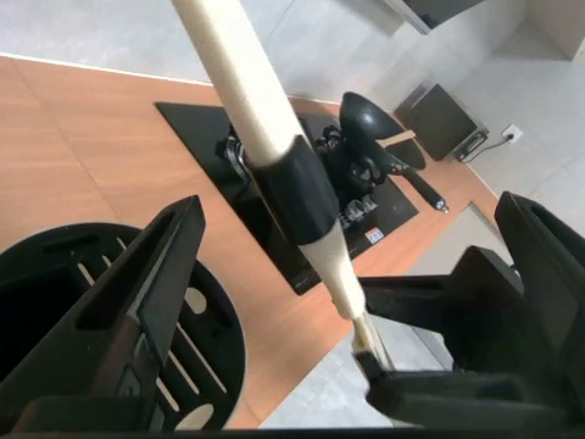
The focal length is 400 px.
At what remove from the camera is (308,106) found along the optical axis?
1111mm

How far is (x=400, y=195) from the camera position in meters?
1.150

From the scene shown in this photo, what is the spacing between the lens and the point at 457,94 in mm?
2007

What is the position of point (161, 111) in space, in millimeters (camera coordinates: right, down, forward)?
(-225, -186, 700)

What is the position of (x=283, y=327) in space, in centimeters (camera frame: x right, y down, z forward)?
(-1.3, 15.7, 57.5)

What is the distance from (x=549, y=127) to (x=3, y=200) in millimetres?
2162

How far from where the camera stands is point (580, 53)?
1692 mm

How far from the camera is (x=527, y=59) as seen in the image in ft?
6.020

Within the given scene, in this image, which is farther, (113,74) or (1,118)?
(113,74)

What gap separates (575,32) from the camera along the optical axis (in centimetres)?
144.3

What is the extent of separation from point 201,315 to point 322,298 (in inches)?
17.46

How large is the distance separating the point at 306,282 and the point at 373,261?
0.230m

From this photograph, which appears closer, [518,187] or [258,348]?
[258,348]

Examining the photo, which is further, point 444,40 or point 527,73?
point 527,73

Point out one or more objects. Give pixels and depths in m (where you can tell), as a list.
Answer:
- black tray (209, 134): 0.750 m
- dark ladle (368, 120)

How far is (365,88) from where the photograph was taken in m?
1.309

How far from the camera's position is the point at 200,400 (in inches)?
8.36

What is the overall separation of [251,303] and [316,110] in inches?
28.48
